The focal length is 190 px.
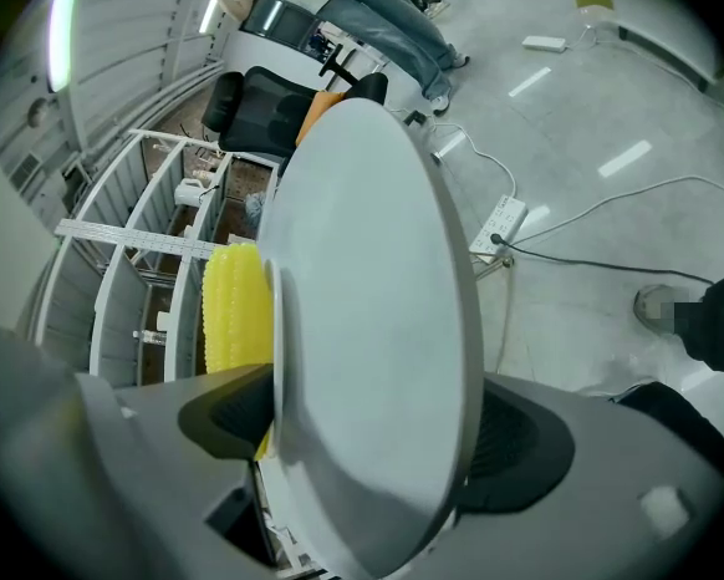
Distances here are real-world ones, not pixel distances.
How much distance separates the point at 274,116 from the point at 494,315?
4.460 ft

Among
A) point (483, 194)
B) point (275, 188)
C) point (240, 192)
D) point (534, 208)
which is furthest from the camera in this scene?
point (240, 192)

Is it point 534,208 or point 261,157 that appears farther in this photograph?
point 261,157

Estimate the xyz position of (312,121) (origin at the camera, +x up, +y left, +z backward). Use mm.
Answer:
(803, 239, -692)

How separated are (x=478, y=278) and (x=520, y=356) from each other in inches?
11.38

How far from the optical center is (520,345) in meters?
0.458

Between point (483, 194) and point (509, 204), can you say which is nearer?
point (509, 204)

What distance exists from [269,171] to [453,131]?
7.128 ft

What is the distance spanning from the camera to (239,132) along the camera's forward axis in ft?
2.307

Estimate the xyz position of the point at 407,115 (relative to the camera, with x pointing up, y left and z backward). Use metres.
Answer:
(1.091, -0.284, -0.887)

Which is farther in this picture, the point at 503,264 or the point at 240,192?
the point at 240,192

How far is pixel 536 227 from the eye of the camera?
1.401 feet

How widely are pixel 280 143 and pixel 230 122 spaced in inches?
12.64

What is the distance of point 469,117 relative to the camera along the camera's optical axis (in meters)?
0.575

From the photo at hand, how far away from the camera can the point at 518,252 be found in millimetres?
479

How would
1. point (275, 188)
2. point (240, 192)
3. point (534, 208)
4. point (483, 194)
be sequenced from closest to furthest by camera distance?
point (534, 208)
point (483, 194)
point (275, 188)
point (240, 192)

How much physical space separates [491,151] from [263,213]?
4.699 feet

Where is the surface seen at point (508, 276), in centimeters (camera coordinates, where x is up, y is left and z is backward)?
(3.6, -46.2, -50.5)

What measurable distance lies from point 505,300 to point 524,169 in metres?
0.448

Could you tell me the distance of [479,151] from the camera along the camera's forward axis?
0.562 m

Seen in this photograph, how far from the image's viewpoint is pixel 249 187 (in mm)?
1746

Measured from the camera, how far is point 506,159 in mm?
481

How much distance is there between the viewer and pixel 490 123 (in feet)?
1.659
